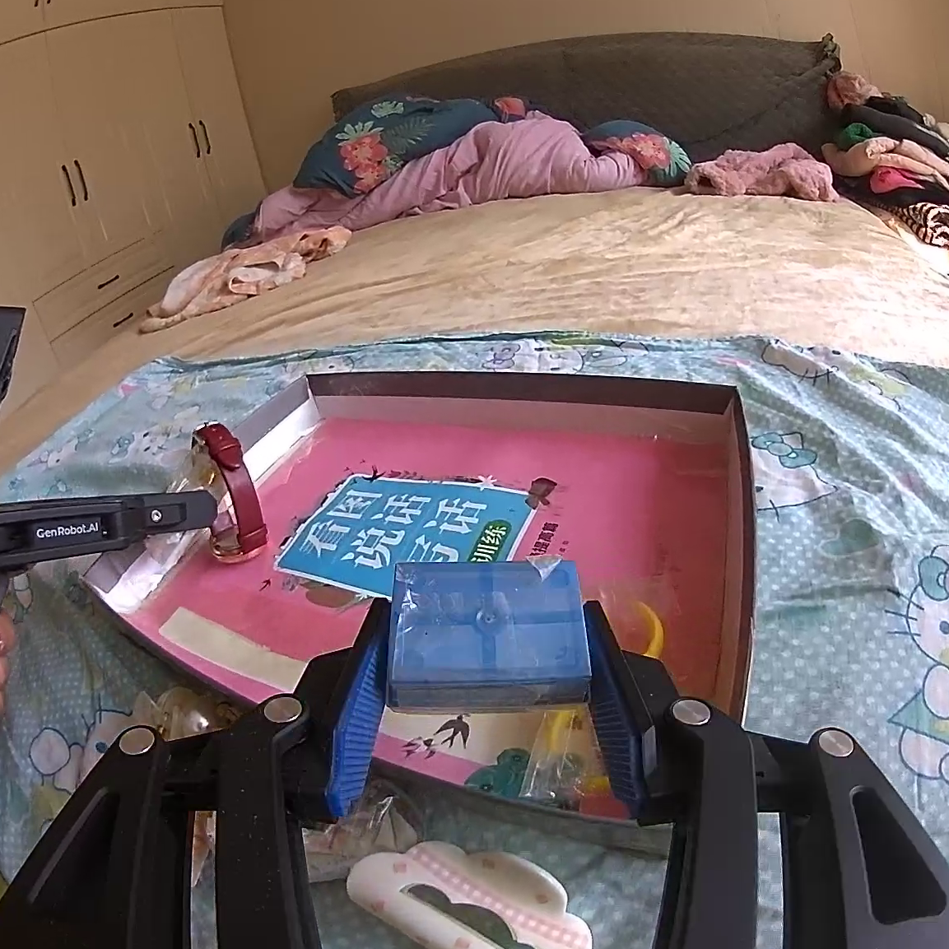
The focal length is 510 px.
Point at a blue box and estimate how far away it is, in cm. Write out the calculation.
Location: (483, 637)
Endpoints: (390, 638), (585, 634)
Apparent size = √((585 - 390)² + (638 - 634)²) = 195 px
Actual size ≈ 4.0 cm
Distance from the camera = focal length × actual size / apparent size = 510 × 4.0 / 195 = 10.5 cm
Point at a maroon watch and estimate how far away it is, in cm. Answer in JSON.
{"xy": [236, 540], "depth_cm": 23.6}
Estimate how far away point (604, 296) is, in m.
0.494
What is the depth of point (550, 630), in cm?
9.9
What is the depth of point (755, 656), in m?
0.163
